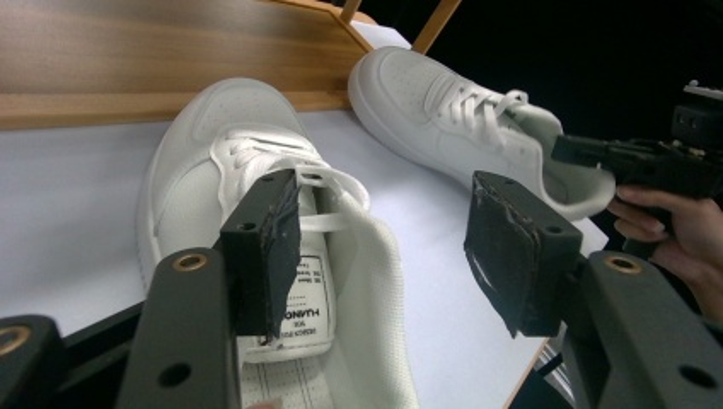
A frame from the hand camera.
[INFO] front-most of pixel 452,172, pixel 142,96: pixel 142,96
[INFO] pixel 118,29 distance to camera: 301mm
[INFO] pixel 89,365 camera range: 63mm
